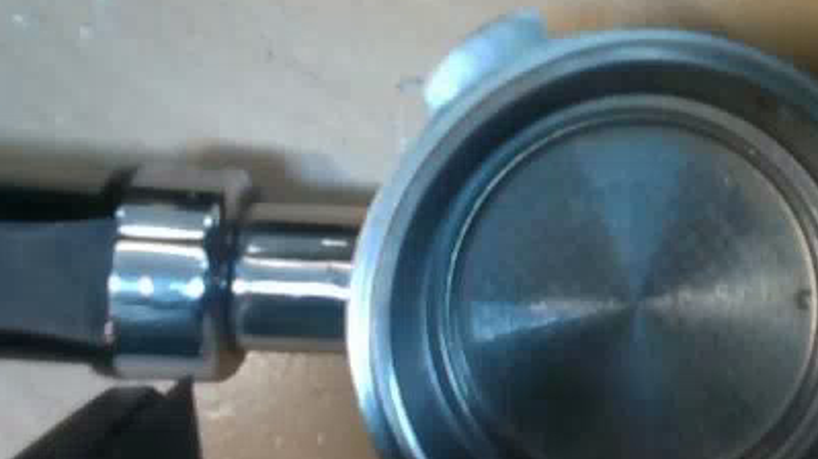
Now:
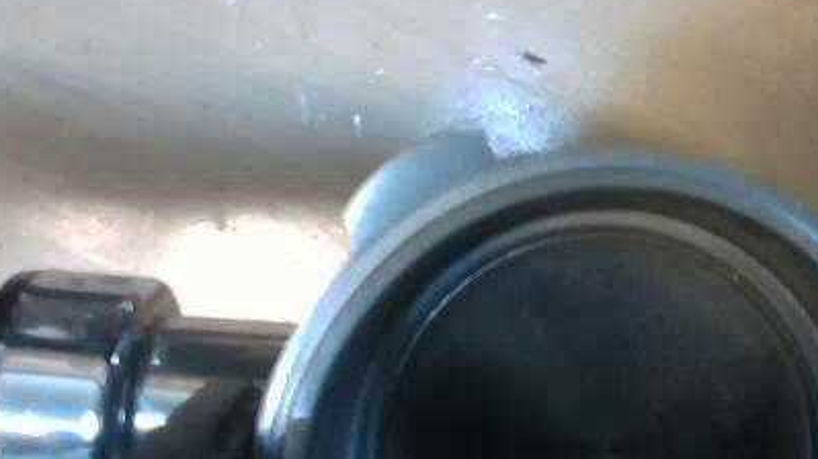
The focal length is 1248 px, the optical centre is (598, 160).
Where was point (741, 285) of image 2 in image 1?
moved
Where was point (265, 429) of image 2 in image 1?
on the gripper
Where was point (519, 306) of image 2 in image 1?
moved
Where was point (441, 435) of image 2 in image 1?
moved
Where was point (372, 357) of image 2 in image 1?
on the gripper
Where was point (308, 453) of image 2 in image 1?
on the gripper
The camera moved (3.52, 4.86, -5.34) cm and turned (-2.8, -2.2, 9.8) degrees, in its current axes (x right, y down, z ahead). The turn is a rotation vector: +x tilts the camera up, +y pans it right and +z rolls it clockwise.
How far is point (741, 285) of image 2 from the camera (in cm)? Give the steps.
Same point in image 1: it moved, so can't triangulate
Estimated depth: about 12.0 cm
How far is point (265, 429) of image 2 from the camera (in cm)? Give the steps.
Same point in image 1: it moves with the camera, so can't triangulate
Estimated depth: about 10.0 cm
